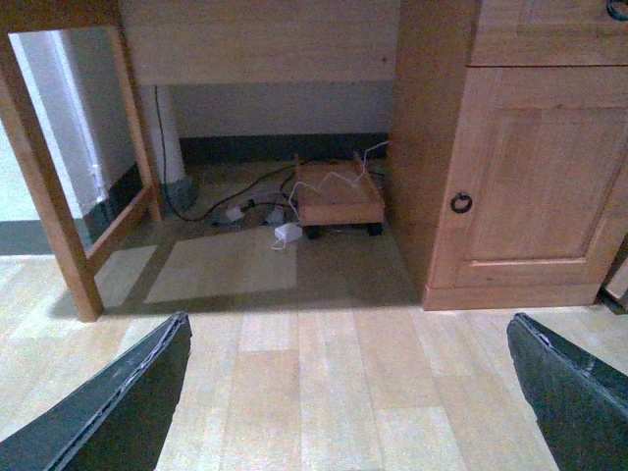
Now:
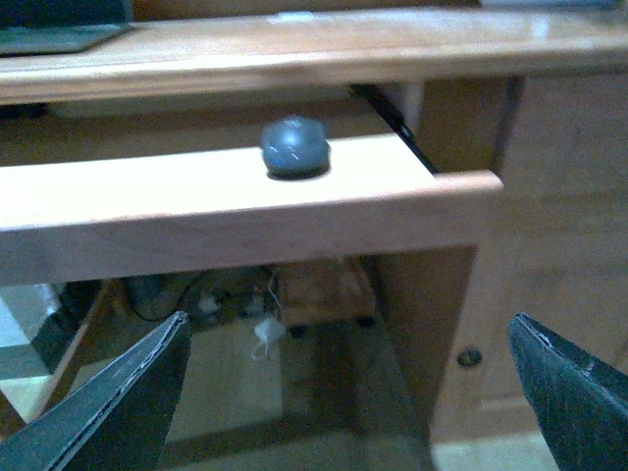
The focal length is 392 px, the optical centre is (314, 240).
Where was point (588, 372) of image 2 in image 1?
on the gripper
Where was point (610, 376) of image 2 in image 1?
on the gripper
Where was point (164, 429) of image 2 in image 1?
on the gripper
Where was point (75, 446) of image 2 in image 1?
on the gripper
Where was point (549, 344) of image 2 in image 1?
on the gripper
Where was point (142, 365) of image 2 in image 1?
on the gripper
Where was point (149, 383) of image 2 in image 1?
on the gripper
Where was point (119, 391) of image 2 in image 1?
on the gripper
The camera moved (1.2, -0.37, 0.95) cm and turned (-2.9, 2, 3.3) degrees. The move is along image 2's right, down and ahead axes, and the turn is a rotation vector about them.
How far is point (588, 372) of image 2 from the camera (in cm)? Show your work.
Same point in image 1: it moves with the camera, so can't triangulate
Estimated depth ≈ 7.6 cm
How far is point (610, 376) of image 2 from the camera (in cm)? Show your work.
Same point in image 1: it moves with the camera, so can't triangulate
Estimated depth ≈ 7.5 cm
